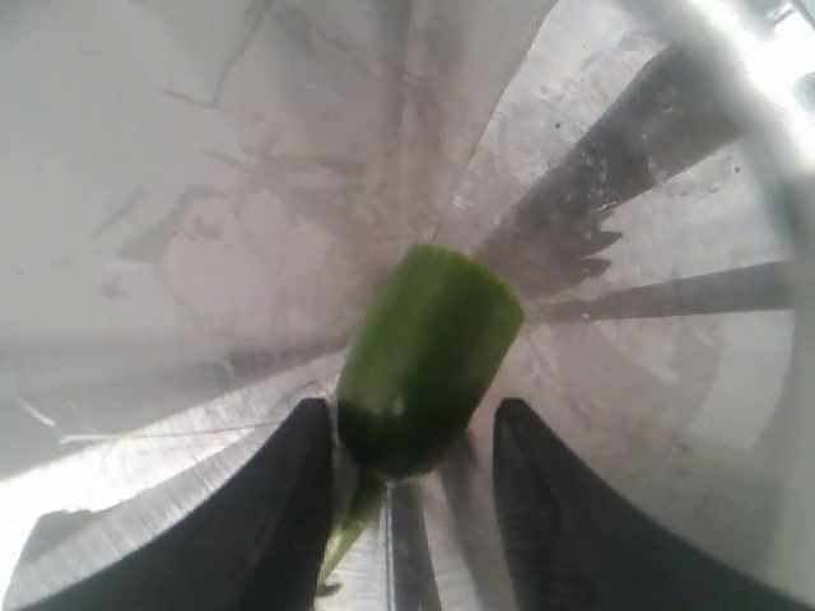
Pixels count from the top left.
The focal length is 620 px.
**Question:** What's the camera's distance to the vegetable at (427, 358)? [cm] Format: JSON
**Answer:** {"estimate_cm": 11.4}

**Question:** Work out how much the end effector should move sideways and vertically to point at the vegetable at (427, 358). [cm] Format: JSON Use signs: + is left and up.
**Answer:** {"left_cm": -0.2, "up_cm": 1.8}

